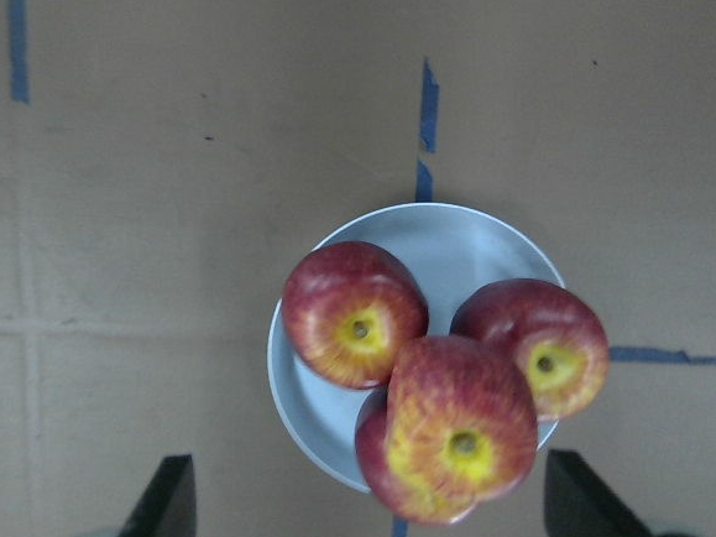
Is the plate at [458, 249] at a distance of less than 40 cm from the tips of the gripper fingers? (Y/N)
Y.

Is the apple at [353, 302] at a distance of less than 8 cm from the tips of the gripper fingers? (Y/N)
N.

